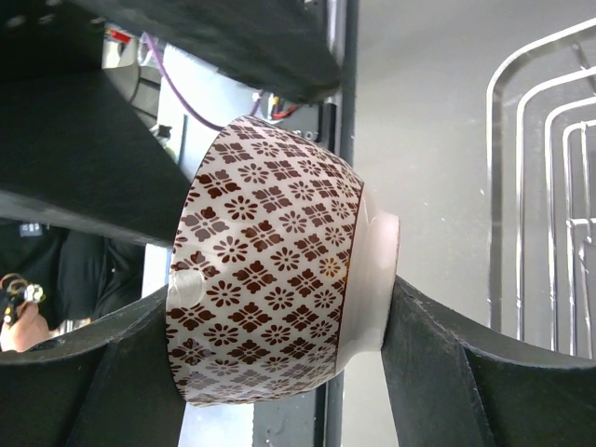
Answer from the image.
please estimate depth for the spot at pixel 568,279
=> It's roughly 250mm from the lens.
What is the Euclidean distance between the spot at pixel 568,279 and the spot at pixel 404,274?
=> Roughly 131mm.
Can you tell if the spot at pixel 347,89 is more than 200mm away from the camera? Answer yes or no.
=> yes
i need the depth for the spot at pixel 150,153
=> Close to 122mm.
